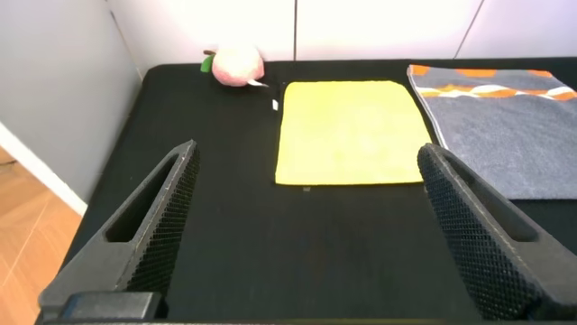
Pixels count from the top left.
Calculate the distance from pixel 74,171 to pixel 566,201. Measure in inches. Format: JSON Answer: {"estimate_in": 31.5}
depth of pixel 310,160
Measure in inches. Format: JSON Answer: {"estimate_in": 20.4}
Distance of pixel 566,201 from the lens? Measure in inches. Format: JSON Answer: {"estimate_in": 18.2}
